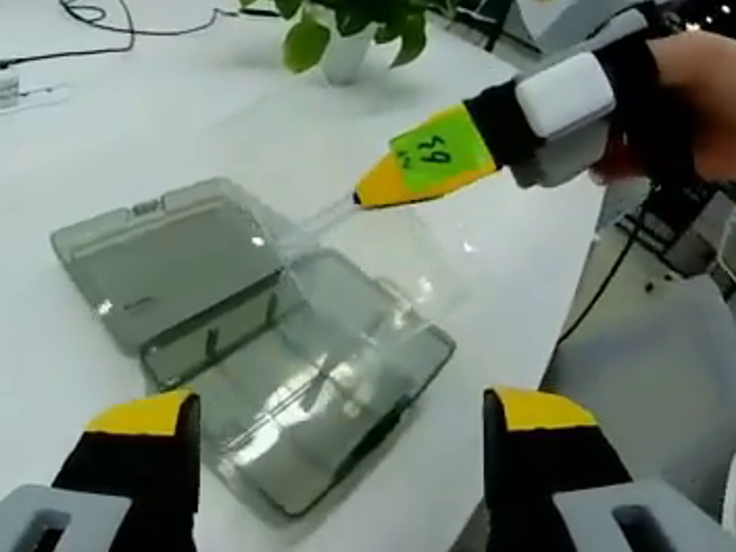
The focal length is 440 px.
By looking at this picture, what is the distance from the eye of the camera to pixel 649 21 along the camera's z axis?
0.13m

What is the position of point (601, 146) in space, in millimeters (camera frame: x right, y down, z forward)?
(92, -46, 148)

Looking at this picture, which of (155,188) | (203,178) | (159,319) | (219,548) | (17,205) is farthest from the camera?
(203,178)

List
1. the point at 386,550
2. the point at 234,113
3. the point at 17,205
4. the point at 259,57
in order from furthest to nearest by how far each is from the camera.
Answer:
the point at 259,57
the point at 234,113
the point at 17,205
the point at 386,550

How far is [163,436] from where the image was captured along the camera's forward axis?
3.32 inches

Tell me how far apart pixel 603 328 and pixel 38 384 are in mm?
442

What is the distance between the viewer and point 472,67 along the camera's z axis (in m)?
1.24

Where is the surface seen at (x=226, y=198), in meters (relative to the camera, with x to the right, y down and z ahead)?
(-0.117, -0.062, 0.347)

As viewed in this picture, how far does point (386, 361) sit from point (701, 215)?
117.70 inches

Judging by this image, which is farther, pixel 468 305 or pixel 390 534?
pixel 468 305

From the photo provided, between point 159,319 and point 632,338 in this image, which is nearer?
point 159,319

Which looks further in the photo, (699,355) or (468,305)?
(468,305)

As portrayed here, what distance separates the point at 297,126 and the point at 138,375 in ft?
1.32

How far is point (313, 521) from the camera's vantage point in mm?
217

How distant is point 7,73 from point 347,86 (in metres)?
0.55

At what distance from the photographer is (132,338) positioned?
0.22 m

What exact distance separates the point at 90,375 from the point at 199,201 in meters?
0.17

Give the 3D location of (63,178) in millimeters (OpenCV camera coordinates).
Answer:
(-273, -78, 319)

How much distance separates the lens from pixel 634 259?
2.45 m

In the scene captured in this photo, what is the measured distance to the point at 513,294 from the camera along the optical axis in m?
0.43

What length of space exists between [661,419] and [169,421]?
0.28 m

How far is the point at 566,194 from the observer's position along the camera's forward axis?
2.301 ft

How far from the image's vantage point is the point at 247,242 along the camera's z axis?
0.32m
